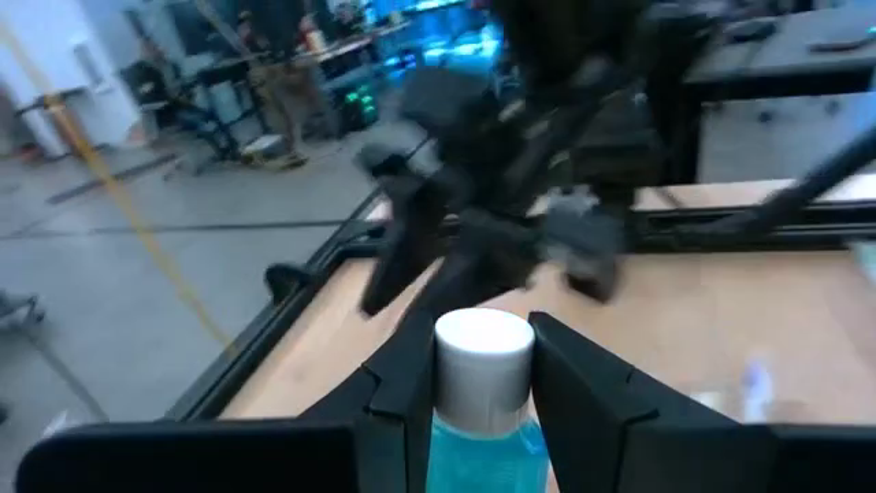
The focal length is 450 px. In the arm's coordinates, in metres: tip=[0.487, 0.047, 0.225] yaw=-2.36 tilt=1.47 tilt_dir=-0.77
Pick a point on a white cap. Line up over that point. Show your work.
White cap: pixel (482, 355)
Where the gripper would land: (482, 328)
Offset right in the image ≈ 0.000 m
Offset up in the image ≈ -0.020 m
Image right, in the arm's axes = (cos(yaw), sin(yaw)) = (cos(-2.36), sin(-2.36)) = (-0.710, -0.704)
Image up, in the arm's axes = (-sin(yaw), cos(yaw)) = (0.704, -0.710)
Move = offset right × image right + offset up × image up = 0.000 × (-0.710, -0.704) + (-0.020) × (0.704, -0.710) = (-0.014, 0.014) m
Target = tip + move = (0.487, 0.047) + (-0.014, 0.014) = (0.473, 0.061) m
Distance to move = √((-0.014)² + 0.014²) = 0.01980 m
Lined up before moving (within 0.02 m)? 0.01980 < 0.02, so yes
